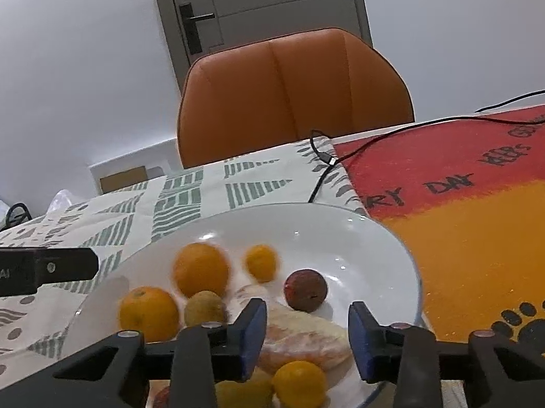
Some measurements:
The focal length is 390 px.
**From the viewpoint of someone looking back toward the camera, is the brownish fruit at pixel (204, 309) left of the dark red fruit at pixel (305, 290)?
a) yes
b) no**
b

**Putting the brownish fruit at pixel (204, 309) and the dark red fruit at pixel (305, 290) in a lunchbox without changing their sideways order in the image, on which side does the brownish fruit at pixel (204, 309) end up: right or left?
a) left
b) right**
a

